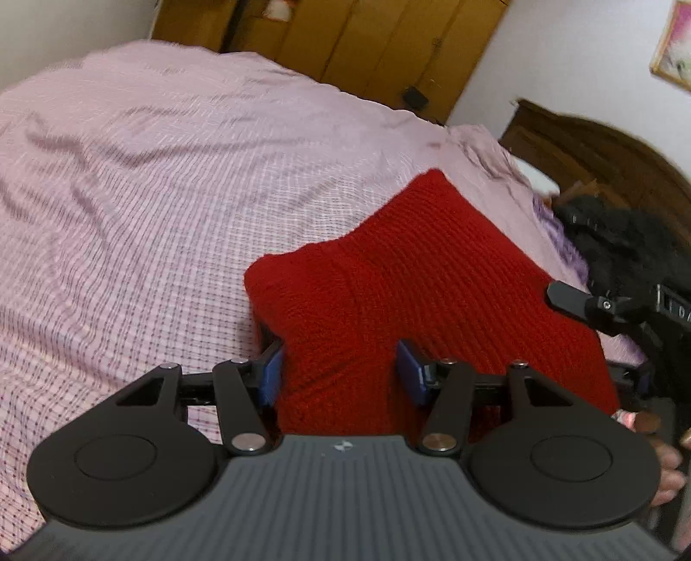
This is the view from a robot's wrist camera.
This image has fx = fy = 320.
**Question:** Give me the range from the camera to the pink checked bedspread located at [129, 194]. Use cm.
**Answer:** Roughly 29.6 cm from the viewpoint.

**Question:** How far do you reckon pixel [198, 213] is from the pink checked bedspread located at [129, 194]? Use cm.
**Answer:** ~8.8 cm

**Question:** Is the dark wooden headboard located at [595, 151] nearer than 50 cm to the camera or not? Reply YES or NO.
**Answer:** NO.

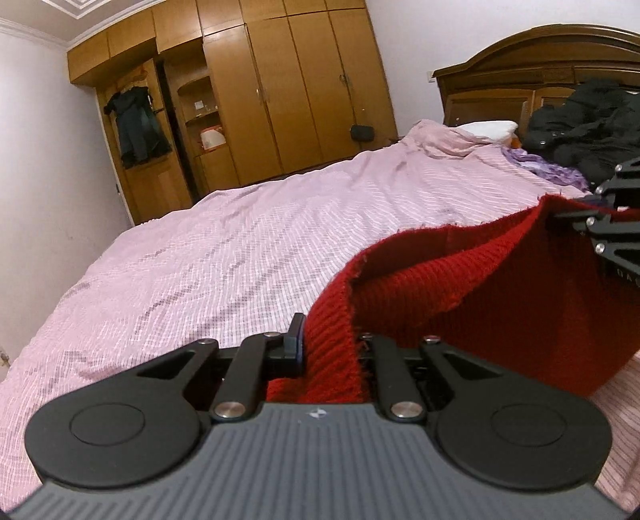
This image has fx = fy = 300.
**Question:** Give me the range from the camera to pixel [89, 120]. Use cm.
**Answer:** Roughly 229.4 cm from the viewpoint.

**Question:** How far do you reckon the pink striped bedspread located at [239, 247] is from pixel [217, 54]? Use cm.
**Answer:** ~239.0 cm

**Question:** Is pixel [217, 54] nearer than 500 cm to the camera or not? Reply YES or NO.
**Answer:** YES.

